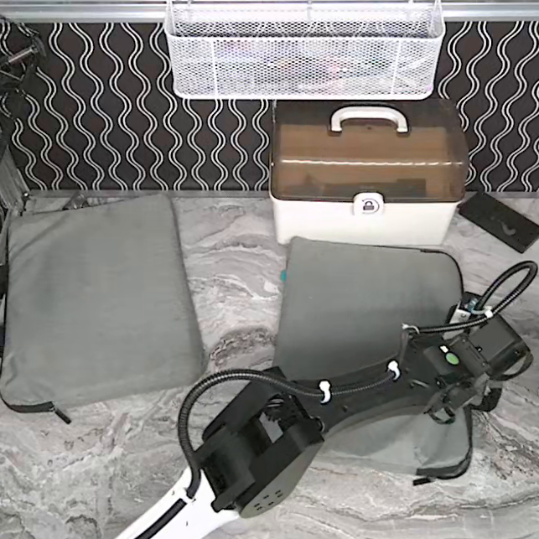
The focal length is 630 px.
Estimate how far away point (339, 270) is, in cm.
106.0
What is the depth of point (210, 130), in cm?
115.9
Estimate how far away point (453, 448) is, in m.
0.879
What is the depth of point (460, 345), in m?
0.757
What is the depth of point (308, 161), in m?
0.986
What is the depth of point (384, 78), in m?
0.914
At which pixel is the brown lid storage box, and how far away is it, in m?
(360, 171), 0.982 m
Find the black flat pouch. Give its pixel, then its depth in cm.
(504, 225), 115.5 cm
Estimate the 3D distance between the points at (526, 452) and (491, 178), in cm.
55.9
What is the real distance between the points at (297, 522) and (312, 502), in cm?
3.4
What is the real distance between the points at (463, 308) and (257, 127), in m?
0.521
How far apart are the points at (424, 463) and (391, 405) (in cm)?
26.2
